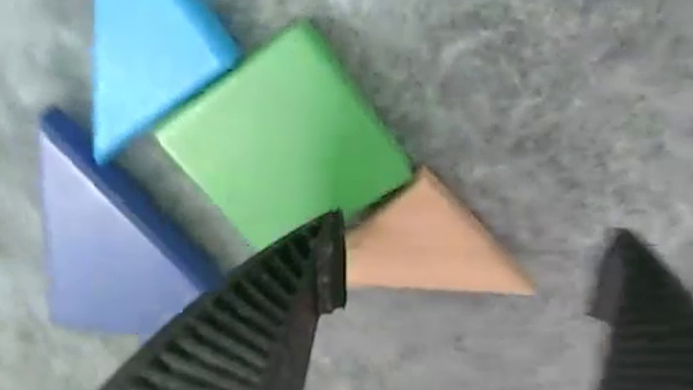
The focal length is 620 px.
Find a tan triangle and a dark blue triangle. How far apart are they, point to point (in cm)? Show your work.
Tan triangle: at (423, 249), depth ≈ 12.7 cm
Dark blue triangle: at (100, 246), depth ≈ 12.7 cm
Gap across the image ≈ 6.6 cm
Depth gap = 12.7 - 12.7 = 0.0 cm
Total distance = sqrt(gap across the image^2 + depth gap^2) = sqrt(6.6^2 + 0.0^2) = 6.6 cm
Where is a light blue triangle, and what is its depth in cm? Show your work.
Pixel: (140, 24)
Edges: (94, 24), (223, 24)
Size in pixels = 223 - 94 = 129 px
Physical size ≈ 2.2 cm
Depth = focal length * physical size / size in pixels = 620 * 2.2 / 129 = 10.6 cm
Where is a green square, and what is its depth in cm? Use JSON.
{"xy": [287, 136], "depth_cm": 11.8}
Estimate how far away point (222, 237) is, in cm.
13.6
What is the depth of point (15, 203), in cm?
13.3
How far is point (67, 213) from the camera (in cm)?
12.5
